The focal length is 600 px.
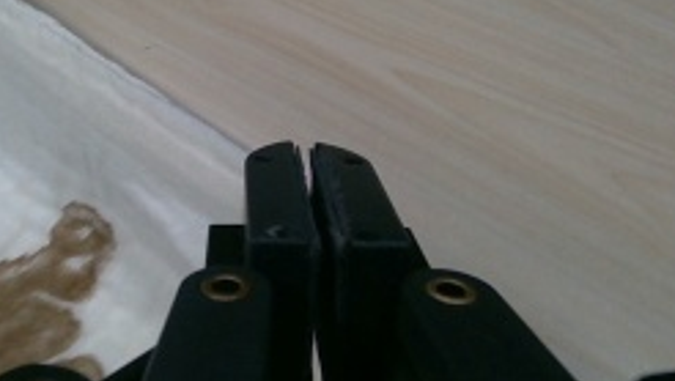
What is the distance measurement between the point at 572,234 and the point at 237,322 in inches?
5.48

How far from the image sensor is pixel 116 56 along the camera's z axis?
0.204 m

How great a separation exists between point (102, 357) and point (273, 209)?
9.6 cm

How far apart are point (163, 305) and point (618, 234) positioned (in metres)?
0.128

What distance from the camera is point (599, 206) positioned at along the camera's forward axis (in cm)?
18.6

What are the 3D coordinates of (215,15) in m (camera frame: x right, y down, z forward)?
(-0.046, -0.066, 0.217)

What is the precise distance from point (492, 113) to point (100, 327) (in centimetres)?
13.7

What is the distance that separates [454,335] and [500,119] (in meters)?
0.146

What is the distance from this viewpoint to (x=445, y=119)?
19.8 centimetres

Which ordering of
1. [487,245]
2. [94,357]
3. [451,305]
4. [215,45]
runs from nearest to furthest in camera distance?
[451,305] < [94,357] < [487,245] < [215,45]

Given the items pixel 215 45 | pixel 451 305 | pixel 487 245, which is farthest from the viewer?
pixel 215 45

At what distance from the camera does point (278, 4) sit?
221 mm

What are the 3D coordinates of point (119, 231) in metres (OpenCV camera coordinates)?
(-0.065, 0.012, 0.170)

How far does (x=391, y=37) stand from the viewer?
0.709ft

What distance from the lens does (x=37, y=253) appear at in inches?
6.50

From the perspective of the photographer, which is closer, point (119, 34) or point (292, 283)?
point (292, 283)

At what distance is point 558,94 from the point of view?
206 mm

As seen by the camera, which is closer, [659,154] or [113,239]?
[113,239]

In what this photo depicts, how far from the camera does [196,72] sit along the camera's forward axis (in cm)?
20.2

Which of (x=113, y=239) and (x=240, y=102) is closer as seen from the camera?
(x=113, y=239)

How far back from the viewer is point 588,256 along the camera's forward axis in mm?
177

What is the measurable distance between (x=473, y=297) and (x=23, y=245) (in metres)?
0.144

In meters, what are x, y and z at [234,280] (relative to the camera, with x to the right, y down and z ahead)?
(-0.012, 0.011, 0.071)
